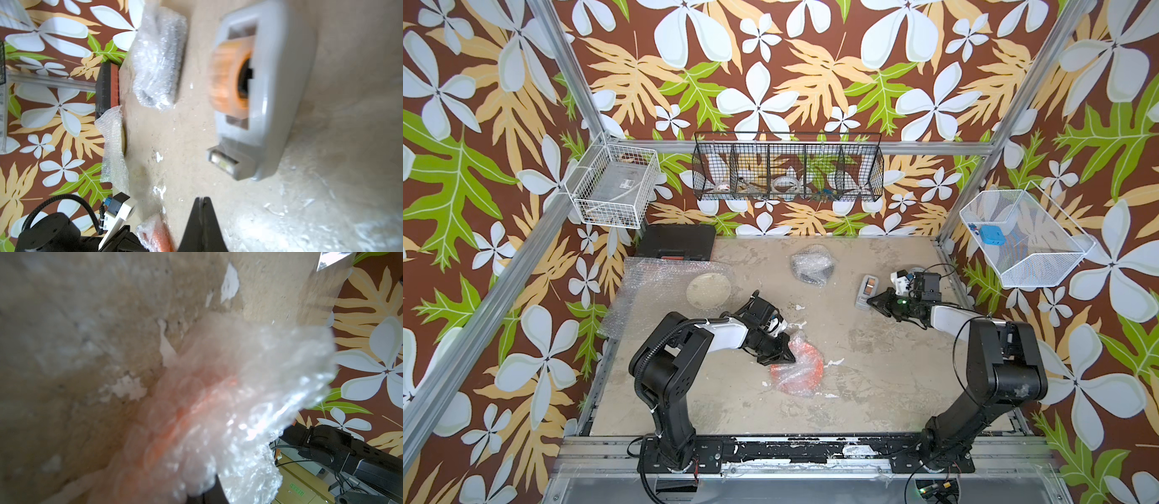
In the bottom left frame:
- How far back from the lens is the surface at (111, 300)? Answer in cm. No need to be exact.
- That's 4 cm.
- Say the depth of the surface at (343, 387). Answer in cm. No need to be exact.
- Roughly 52 cm.
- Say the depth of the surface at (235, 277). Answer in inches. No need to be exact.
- Depth: 3 in.
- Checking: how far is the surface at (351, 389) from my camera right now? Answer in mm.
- 510 mm.
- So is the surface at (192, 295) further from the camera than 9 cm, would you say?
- no
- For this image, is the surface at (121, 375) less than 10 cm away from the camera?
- yes
